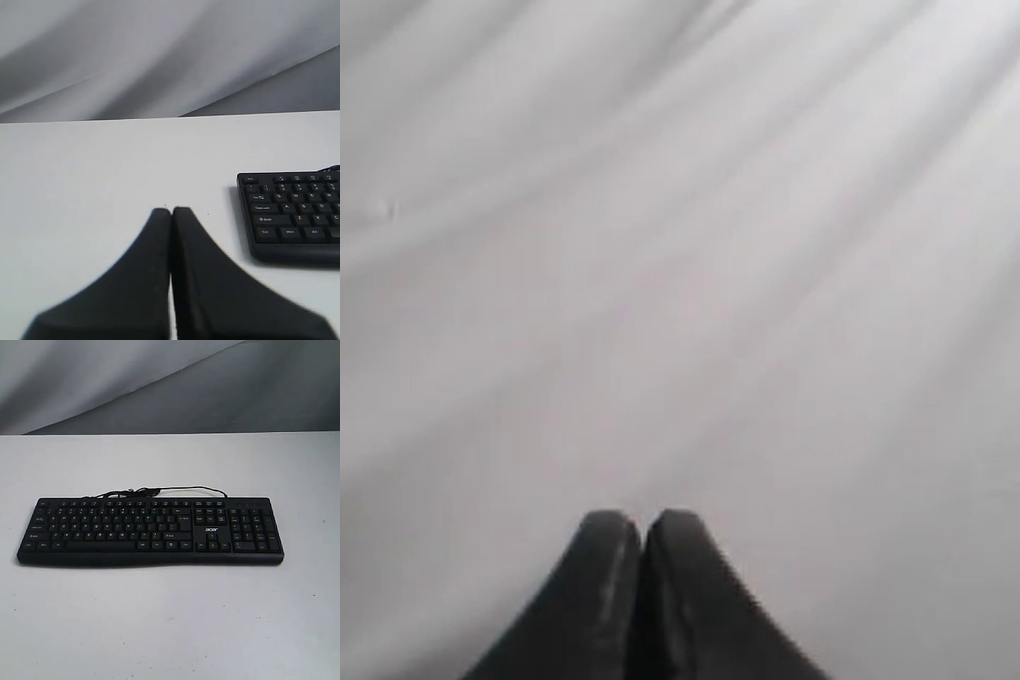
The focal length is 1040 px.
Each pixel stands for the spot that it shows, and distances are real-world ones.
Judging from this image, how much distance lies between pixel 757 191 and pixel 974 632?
0.400m

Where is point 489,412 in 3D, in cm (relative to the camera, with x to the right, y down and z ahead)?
(-16.5, 6.2, 89.3)

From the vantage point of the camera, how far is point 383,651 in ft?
2.976

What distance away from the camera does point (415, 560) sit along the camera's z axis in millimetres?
910

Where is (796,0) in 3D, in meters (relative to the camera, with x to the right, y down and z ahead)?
(0.085, -0.250, 0.782)

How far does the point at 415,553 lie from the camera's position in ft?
2.981

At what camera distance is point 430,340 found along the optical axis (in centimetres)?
88.8

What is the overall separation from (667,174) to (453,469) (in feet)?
1.030

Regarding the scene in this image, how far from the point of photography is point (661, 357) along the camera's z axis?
895 millimetres

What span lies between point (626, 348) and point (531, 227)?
132 mm

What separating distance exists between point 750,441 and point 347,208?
400 millimetres

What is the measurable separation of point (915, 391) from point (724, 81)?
29.6 cm

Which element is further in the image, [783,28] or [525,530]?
[525,530]

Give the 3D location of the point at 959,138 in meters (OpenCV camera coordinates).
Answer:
(0.217, -0.157, 0.831)

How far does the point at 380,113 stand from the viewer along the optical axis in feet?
2.765

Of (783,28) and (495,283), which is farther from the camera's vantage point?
(495,283)

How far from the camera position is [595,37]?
31.80 inches

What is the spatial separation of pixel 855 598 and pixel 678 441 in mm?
202

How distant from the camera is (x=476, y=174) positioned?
850mm

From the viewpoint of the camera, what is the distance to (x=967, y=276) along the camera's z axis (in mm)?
857
